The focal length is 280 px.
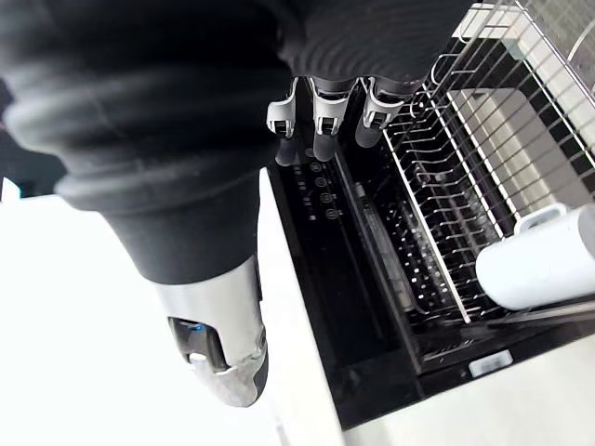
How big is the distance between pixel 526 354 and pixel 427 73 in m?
0.36

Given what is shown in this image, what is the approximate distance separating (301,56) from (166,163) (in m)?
0.04

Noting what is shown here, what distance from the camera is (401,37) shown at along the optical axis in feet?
0.21

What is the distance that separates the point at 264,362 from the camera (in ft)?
0.27

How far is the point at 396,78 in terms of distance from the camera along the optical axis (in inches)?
3.20

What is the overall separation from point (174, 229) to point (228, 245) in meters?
0.01

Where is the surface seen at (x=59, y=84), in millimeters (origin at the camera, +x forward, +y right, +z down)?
(43, -36, -23)

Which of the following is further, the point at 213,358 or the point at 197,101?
the point at 213,358

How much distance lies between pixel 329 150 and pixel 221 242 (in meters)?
0.15

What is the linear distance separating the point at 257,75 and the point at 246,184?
20 mm

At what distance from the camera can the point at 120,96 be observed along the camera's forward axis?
0.144ft

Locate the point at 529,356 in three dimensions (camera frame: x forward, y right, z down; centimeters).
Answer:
(30.8, 26.4, 13.7)

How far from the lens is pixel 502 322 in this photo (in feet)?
1.01

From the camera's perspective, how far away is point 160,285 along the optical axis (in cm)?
6.1

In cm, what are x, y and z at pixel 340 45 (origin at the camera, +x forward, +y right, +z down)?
(6.3, 1.1, -4.2)

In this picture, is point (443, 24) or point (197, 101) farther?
point (443, 24)

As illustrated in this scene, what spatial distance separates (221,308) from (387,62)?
7.4 centimetres

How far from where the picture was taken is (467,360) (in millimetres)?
297

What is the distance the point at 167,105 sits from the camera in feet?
0.15

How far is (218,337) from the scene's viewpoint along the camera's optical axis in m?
0.07

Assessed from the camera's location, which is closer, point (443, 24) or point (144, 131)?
point (144, 131)
